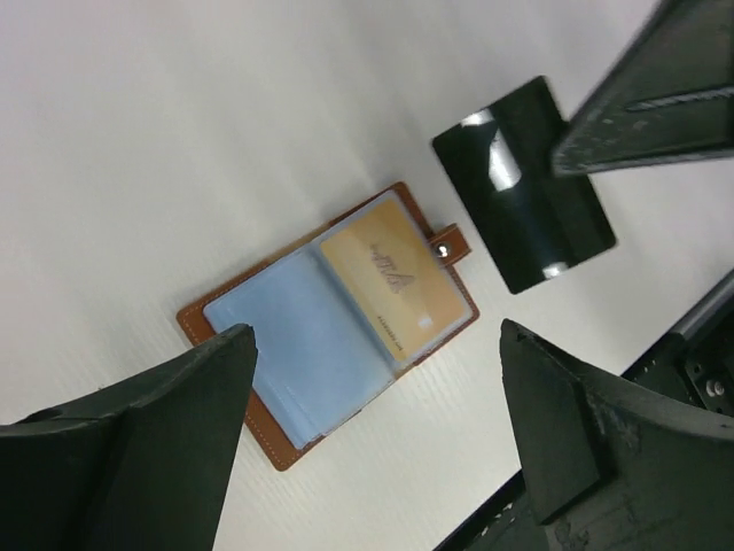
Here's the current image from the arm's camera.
Prompt: What is the distance that the fingertips are from the beige credit card near (381,257) in m? A rough figure will do.
Response: 0.12 m in a straight line.

Prompt: How far forward is the card holder near (342,321), measured from the fingertips along where the gripper points in m? A rough figure will do.
Response: 0.07 m or so.

Prompt: How far must the arm move sideways so the gripper is aligned with the card holder near (342,321) in m? A rough figure will do.
Response: 0.02 m left, roughly.

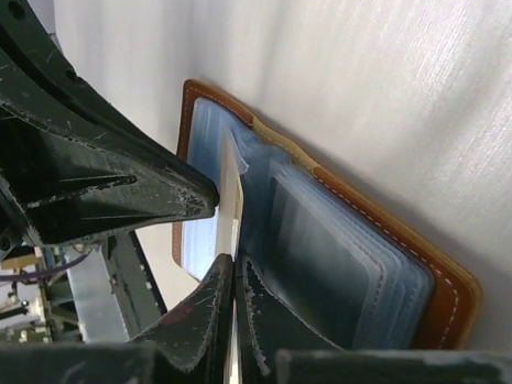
Prompt: What is the distance that the fingertips are from the card holder near (336,255) in m? A rough figure will do.
Response: 0.04 m in a straight line.

